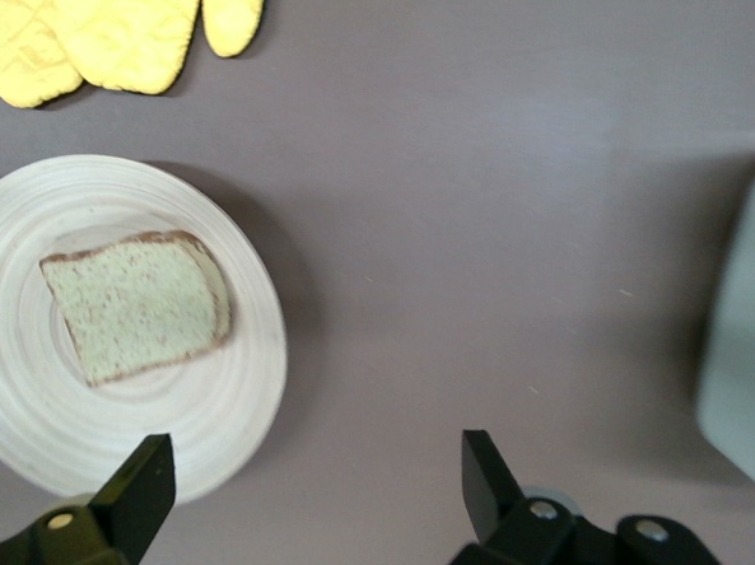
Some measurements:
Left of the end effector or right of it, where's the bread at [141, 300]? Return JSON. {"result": "left"}
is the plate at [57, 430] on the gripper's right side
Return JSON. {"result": false}
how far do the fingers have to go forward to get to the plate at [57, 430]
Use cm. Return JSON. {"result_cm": 26.5}
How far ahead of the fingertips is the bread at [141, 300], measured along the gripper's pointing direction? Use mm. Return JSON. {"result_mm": 235}
